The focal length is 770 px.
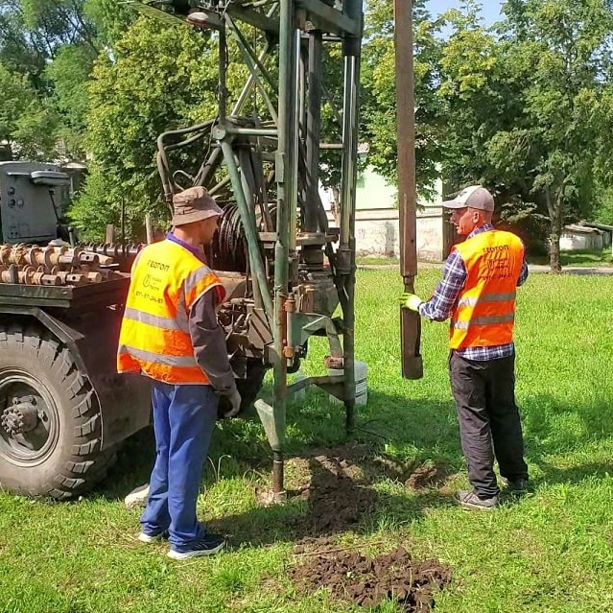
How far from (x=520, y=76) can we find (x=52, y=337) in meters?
22.0

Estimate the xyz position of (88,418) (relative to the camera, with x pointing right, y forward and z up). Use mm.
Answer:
(-1274, 4510, -657)

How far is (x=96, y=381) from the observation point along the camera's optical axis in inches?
178

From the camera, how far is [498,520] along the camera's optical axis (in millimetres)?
4457

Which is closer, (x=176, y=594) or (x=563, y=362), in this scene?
(x=176, y=594)

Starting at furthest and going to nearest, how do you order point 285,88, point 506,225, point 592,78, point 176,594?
point 506,225, point 592,78, point 285,88, point 176,594

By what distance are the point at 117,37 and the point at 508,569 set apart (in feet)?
114

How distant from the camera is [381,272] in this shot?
23.1 metres

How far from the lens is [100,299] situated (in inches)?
185

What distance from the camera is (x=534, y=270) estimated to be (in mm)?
27549

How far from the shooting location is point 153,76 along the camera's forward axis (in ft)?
74.0

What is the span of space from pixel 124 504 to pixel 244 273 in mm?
1666

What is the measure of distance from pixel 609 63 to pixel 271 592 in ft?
73.4

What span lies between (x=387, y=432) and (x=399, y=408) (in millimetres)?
719

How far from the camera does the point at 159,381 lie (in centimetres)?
403

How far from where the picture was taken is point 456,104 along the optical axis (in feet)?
83.8

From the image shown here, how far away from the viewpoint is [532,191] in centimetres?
2531

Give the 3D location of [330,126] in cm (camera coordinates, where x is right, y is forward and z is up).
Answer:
(68, 2186, 509)

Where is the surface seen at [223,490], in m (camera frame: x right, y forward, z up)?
(-0.54, 4.96, -1.19)

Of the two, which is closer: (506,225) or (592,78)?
(592,78)

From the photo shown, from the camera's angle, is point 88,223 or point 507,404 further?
point 88,223

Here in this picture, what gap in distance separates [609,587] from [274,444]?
2.06 metres

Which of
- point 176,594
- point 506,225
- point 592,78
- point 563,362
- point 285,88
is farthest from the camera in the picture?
point 506,225
